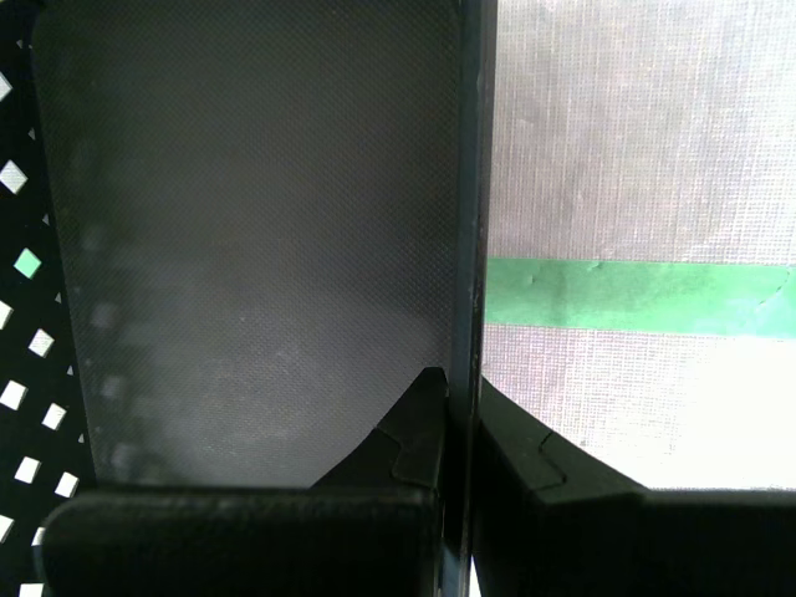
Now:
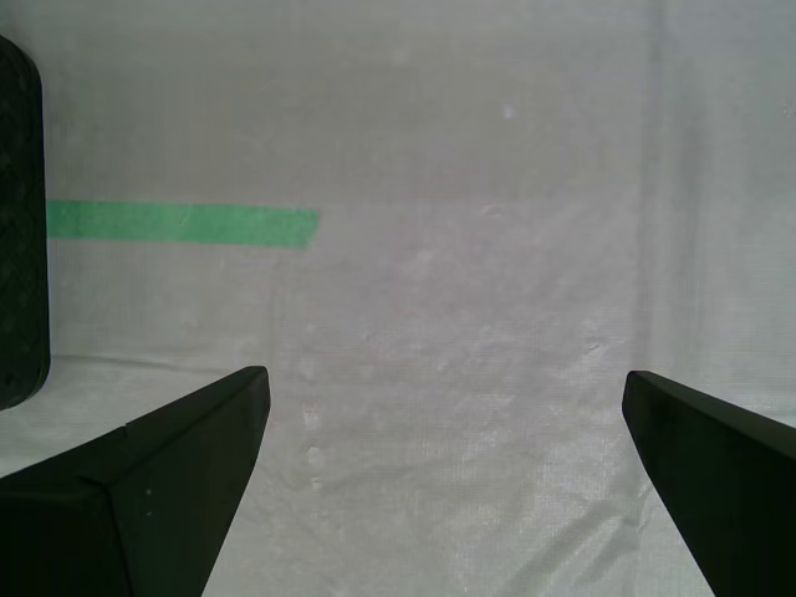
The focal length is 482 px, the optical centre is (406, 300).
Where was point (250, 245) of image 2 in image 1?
out of view
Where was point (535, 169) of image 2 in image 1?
out of view
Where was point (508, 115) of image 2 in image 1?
out of view
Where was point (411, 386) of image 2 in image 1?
out of view
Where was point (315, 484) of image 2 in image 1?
out of view
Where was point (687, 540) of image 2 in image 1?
on the gripper
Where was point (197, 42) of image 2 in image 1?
out of view
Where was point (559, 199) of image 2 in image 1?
out of view
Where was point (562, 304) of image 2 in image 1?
out of view
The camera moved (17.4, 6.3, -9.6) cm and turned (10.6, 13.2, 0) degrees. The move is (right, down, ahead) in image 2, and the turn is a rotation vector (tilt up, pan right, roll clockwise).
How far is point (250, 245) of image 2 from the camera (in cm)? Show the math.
In image 1: out of view, so can't triangulate
Depth by eye ≈ 23.7 cm
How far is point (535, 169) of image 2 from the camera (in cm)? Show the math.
In image 1: out of view, so can't triangulate
Depth by eye ≈ 23.9 cm
